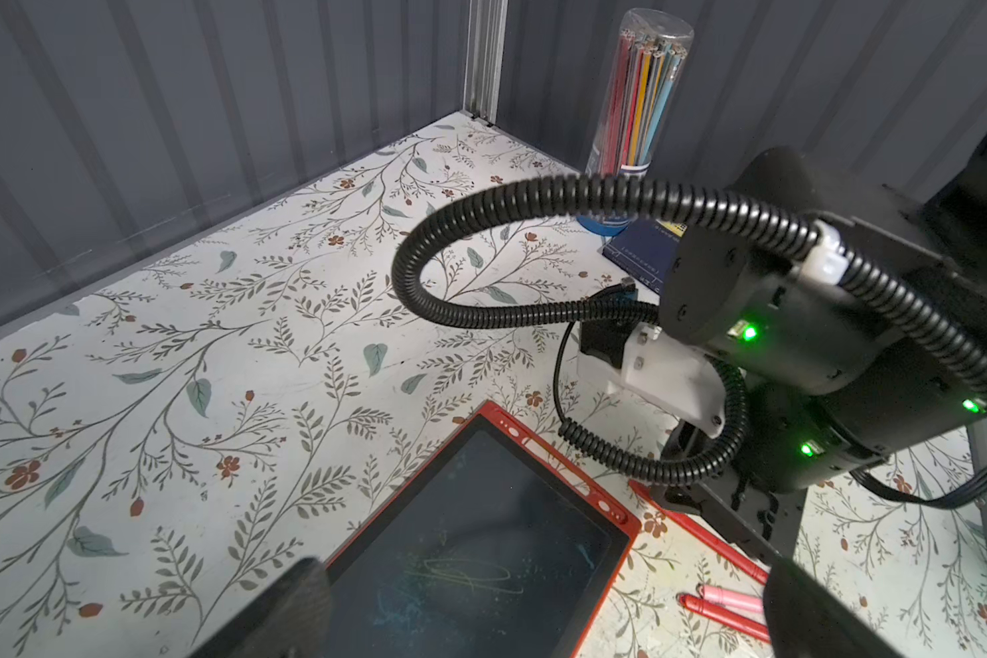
> The tablet — how far ahead of the fingertips along the approach axis? Use mm.
That'd be 116 mm.
> Tell me if the red stylus at x=691, y=601 is further right than the fingers. Write 1 for yes and 0 for no.
1
> Compared with the jaws, is the tablet on the left or the right?
Left, that's it.
> find the forward offset of the red stylus at x=691, y=601 from the fingertips along the gripper's axis
Use mm.
That'd be 120 mm.
> Check the wrist cam and decide if the hand goes up or down to aim at the red stylus at x=691, y=601.
It has to go down to point at the red stylus at x=691, y=601.
